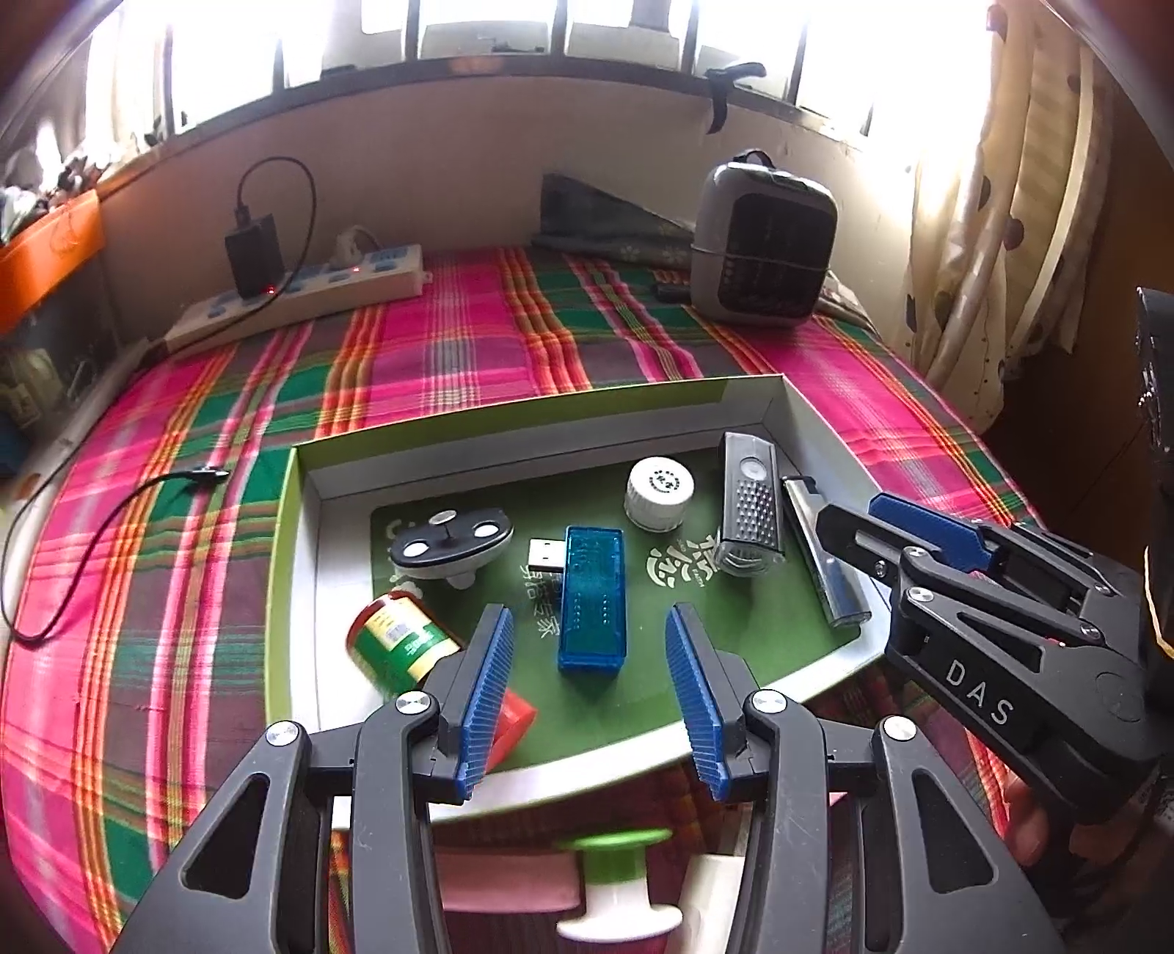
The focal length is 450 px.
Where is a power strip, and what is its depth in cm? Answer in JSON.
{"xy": [294, 301], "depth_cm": 28.9}
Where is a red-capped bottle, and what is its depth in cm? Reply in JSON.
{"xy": [405, 644], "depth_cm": 11.4}
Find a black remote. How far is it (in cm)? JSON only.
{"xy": [750, 508], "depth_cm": 17.2}
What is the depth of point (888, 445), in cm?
25.2
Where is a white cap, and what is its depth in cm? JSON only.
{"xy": [657, 489], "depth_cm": 17.9}
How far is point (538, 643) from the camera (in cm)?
15.1
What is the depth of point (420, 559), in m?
0.143
